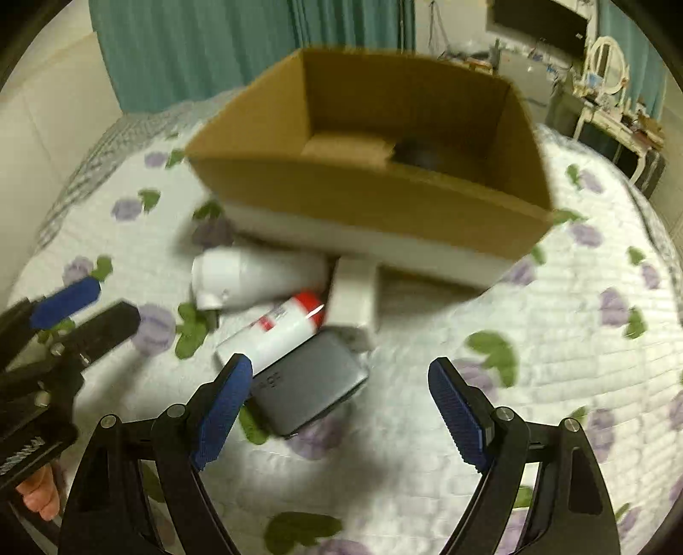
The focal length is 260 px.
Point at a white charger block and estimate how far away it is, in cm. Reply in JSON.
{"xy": [352, 301], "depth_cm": 16.1}
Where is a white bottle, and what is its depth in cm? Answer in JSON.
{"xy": [293, 322], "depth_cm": 16.3}
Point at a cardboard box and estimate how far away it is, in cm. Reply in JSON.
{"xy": [295, 156], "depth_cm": 11.3}
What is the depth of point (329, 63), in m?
0.19
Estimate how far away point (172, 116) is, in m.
0.40
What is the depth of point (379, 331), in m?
0.19
